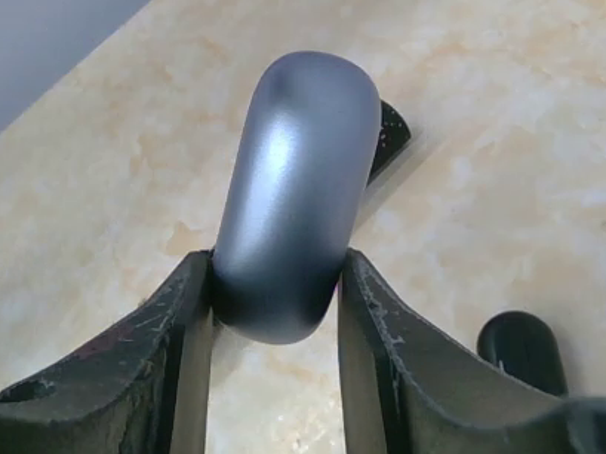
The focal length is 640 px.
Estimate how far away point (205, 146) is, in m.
0.544
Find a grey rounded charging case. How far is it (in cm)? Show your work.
Location: (295, 187)
Opposite edges: (260, 339), (330, 55)
Size in the image = √((330 − 260)² + (339 − 55)²) = 292 px
Real size ≈ 5.6 cm
Distance = focal length × real size ÷ size in the image = 640 × 5.6 ÷ 292 = 12.3 cm
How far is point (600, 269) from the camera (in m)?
0.346
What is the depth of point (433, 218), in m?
0.408
